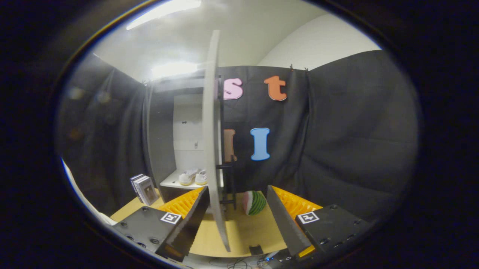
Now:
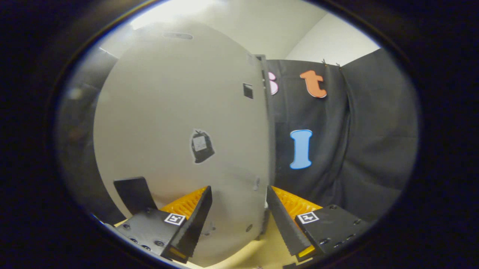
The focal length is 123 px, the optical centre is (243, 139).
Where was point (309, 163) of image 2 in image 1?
[267, 155]
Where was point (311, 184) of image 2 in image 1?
[272, 174]
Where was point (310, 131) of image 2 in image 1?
[267, 129]
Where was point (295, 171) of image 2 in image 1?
[255, 162]
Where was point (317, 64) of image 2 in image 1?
[284, 70]
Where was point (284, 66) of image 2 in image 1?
[252, 72]
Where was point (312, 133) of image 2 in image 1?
[270, 131]
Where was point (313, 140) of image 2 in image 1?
[270, 137]
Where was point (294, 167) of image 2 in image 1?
[254, 158]
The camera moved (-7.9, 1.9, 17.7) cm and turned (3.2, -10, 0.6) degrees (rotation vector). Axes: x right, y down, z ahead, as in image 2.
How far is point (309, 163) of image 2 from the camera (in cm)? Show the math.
Same point in image 1: (267, 155)
Lens distortion: too large to triangulate
Estimated depth: about 71.8 cm
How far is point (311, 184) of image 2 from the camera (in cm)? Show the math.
Same point in image 1: (272, 174)
Lens distortion: too large to triangulate
Estimated depth: about 72.5 cm
